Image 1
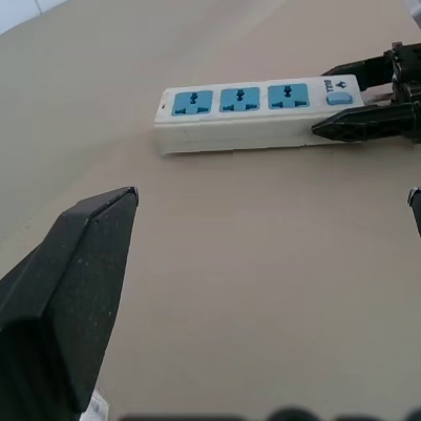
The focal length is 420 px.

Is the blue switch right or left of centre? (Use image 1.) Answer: Right
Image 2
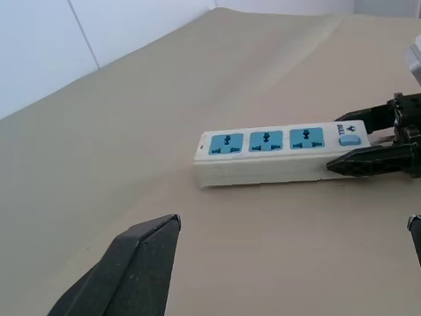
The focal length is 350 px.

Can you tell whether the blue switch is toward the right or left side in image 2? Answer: Right
